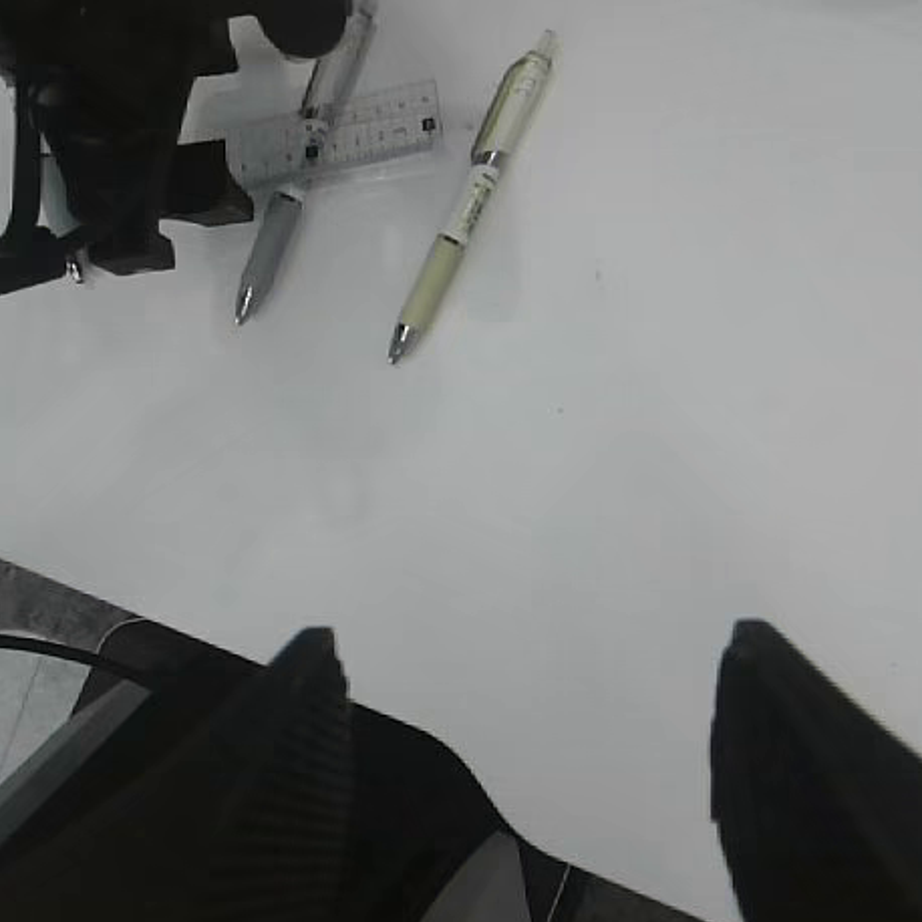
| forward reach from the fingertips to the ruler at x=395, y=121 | 32.8cm |
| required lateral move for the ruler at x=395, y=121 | Left |
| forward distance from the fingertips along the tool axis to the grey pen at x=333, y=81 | 33.2cm |
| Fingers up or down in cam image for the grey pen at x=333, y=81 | Up |
